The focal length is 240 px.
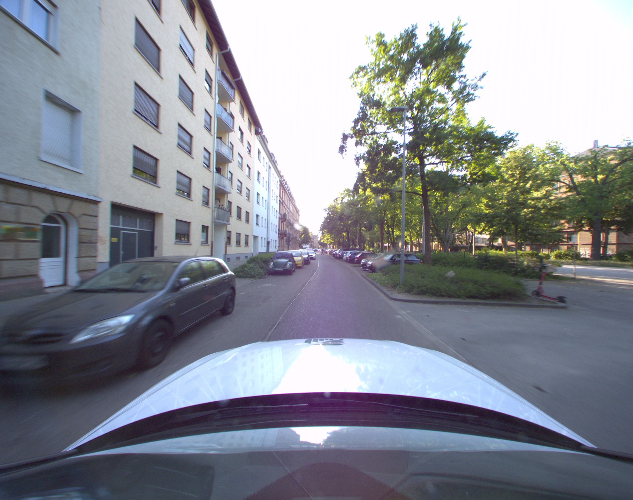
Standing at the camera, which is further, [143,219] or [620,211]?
[620,211]

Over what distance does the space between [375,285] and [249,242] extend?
2233 cm

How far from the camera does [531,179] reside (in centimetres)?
1436

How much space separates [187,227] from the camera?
14.7 meters

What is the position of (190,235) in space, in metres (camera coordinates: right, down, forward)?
(-8.27, -0.81, 14.96)

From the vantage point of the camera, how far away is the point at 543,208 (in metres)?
14.2

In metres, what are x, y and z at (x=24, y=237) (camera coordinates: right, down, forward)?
(-7.85, -0.28, 6.27)

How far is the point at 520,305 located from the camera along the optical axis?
6.86 m

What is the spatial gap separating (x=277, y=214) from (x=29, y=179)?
4256cm

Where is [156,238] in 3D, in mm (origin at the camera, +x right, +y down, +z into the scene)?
(-8420, -493, 12115)

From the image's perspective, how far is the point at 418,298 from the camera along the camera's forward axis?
7350 mm

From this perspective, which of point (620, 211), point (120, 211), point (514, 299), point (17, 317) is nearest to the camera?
point (17, 317)

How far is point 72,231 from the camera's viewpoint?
777 centimetres

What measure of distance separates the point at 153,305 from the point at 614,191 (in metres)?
51.0

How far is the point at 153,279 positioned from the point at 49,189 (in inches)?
208

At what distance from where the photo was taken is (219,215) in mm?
18961

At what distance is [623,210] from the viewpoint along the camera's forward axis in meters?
36.0

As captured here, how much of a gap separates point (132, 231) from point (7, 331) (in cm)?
982

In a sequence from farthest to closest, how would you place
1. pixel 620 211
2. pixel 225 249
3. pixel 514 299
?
1. pixel 620 211
2. pixel 225 249
3. pixel 514 299

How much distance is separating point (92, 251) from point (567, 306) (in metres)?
15.3

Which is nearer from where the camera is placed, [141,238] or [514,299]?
[514,299]

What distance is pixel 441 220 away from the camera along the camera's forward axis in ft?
96.1

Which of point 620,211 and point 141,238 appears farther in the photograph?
point 620,211
